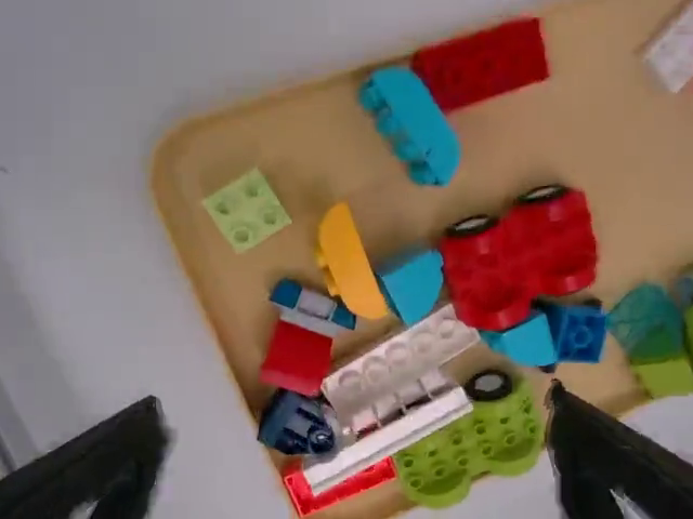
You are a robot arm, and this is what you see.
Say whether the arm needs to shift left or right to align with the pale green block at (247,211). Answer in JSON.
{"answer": "left"}
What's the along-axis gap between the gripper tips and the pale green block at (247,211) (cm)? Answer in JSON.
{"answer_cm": 13.1}
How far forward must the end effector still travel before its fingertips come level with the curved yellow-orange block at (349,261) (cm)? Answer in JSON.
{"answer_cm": 12.1}
